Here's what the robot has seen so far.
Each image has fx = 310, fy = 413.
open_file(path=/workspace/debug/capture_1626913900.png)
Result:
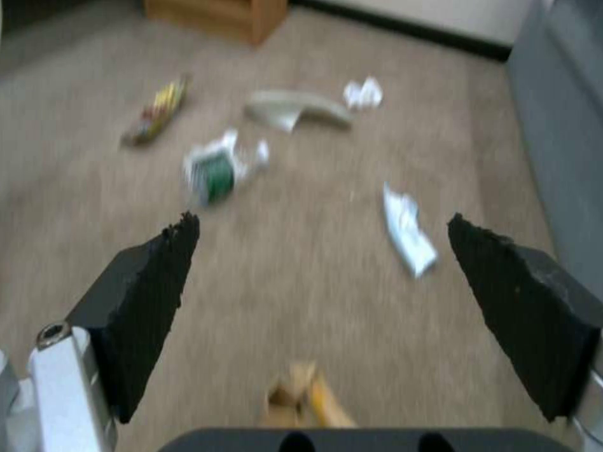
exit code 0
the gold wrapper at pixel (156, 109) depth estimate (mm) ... 690
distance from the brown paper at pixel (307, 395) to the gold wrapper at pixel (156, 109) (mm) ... 594
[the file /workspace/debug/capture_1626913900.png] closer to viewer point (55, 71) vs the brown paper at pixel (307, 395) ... brown paper at pixel (307, 395)
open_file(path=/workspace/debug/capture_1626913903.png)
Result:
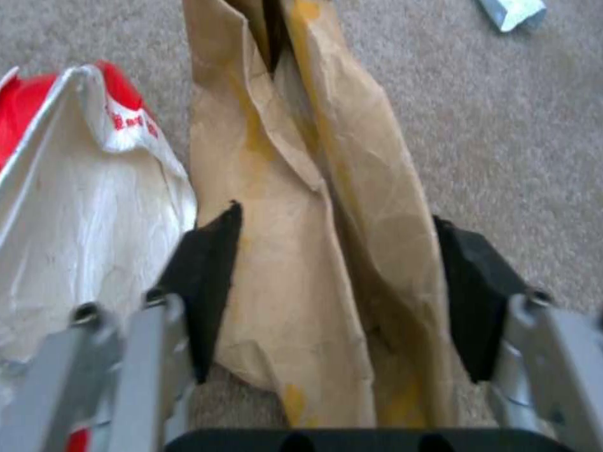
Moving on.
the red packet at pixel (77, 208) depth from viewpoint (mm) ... 104
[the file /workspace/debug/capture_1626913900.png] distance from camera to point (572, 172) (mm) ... 539
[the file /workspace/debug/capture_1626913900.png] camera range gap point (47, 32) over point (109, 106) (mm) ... 172
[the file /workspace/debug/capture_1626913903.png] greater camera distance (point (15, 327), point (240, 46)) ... point (240, 46)
